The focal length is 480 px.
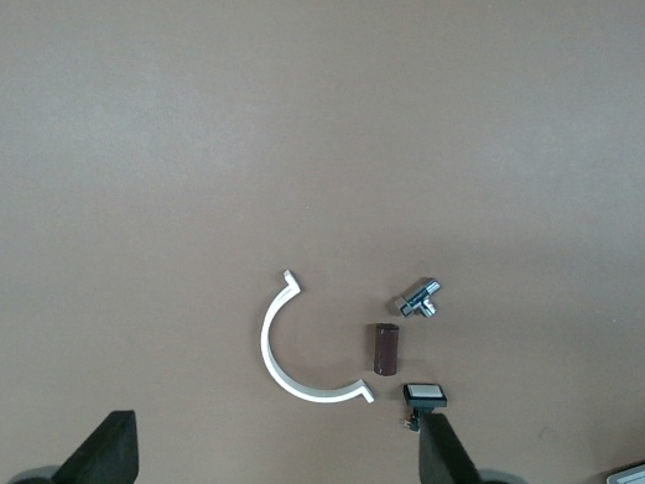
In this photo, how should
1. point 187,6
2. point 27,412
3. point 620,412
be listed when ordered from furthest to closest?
point 620,412 > point 27,412 > point 187,6

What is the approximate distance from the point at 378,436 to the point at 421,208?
309 millimetres

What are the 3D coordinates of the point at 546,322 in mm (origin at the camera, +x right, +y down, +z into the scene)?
(292, 105, 629)

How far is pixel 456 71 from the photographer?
58.1 cm

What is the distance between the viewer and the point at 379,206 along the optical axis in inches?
23.55

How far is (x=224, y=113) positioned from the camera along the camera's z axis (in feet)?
1.88

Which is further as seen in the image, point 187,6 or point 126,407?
point 126,407

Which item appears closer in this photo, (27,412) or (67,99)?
(67,99)

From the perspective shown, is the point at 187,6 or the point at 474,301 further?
the point at 474,301

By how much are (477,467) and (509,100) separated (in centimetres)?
48.4

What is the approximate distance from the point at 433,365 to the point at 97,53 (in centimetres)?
56.6

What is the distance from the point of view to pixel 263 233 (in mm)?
595

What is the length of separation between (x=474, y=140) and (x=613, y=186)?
0.19 metres

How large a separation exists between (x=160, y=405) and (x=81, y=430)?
113 mm

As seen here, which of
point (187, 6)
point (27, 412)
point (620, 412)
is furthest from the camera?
point (620, 412)

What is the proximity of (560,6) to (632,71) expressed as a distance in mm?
118

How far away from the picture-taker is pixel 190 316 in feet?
1.98

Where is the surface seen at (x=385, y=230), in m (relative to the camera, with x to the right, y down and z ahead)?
(0.078, -0.014, 0.602)

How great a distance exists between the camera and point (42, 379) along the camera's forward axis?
0.60 meters

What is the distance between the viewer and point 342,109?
22.87 inches

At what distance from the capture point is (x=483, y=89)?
586mm

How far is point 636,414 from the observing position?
65.2 cm

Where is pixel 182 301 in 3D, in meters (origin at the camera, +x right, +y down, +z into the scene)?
(-0.178, 0.075, 0.601)
